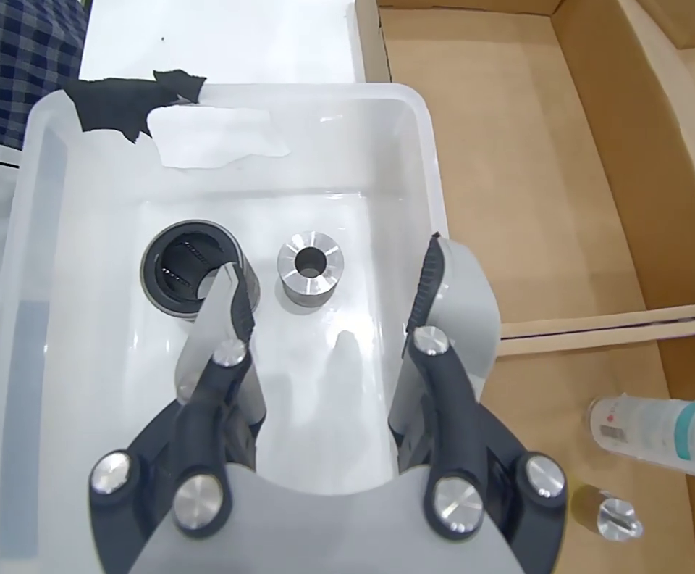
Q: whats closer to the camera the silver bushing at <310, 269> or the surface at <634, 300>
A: The silver bushing at <310, 269>
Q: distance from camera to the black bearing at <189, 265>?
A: 7.9in
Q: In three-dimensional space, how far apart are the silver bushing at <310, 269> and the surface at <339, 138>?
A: 3.2in
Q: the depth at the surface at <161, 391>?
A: 8.9in
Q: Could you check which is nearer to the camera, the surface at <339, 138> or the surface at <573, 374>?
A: The surface at <339, 138>
